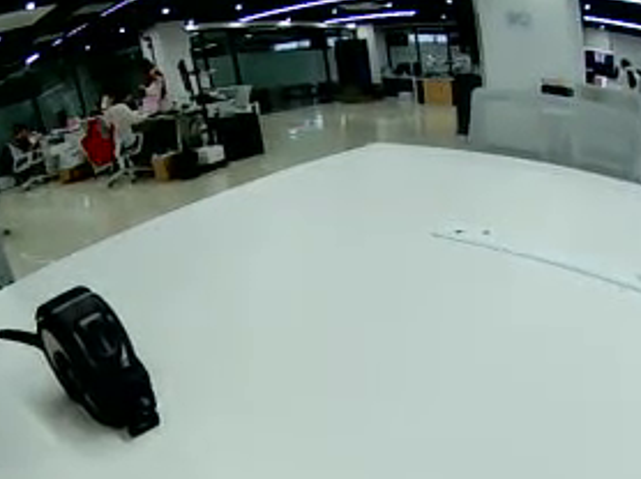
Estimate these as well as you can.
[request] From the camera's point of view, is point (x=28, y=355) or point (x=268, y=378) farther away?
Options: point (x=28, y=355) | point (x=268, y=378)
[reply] point (x=28, y=355)
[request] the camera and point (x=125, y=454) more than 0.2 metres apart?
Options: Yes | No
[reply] Yes
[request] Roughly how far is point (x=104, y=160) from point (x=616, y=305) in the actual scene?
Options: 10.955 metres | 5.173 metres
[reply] 5.173 metres
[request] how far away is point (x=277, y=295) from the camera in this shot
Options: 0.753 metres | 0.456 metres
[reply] 0.456 metres
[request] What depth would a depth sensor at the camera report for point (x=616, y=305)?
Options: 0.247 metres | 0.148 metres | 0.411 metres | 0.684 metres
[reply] 0.411 metres
